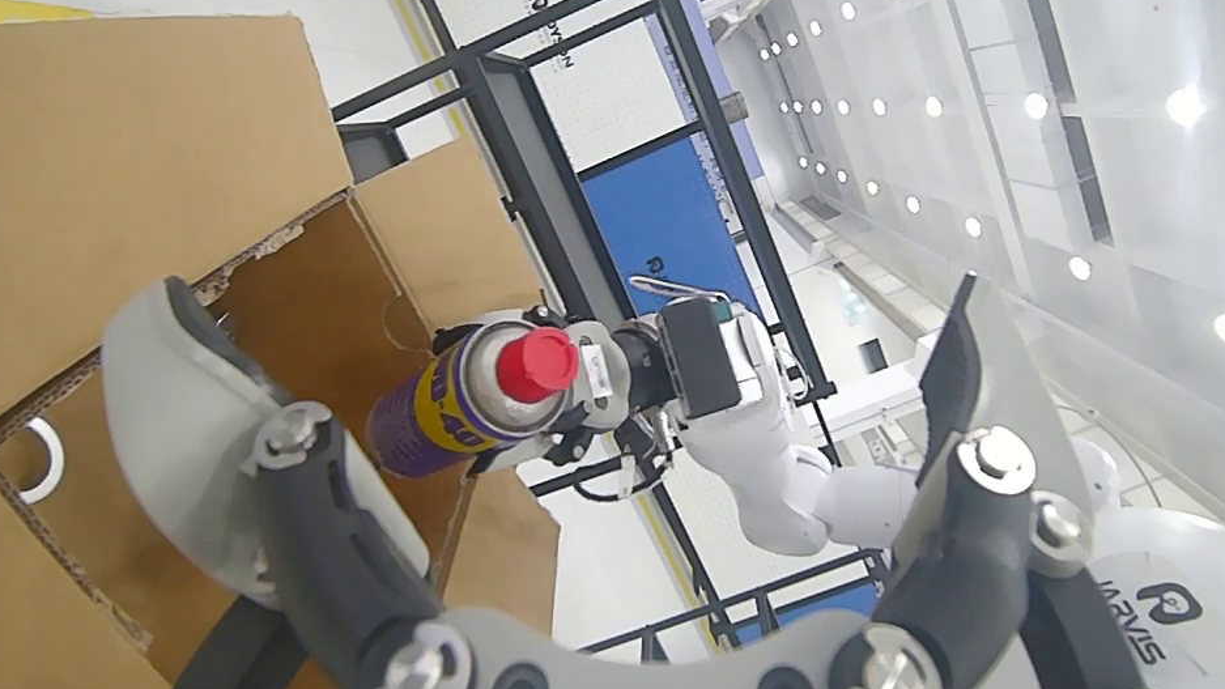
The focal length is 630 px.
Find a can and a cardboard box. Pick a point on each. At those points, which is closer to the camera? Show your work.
Can: at (500, 385), depth ≈ 30.9 cm
Cardboard box: at (34, 169), depth ≈ 19.9 cm
Compare the depths: 19.9 < 30.9
Closer to the camera: cardboard box
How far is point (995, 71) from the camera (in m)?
4.663
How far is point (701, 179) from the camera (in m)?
3.233
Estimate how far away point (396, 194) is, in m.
0.488
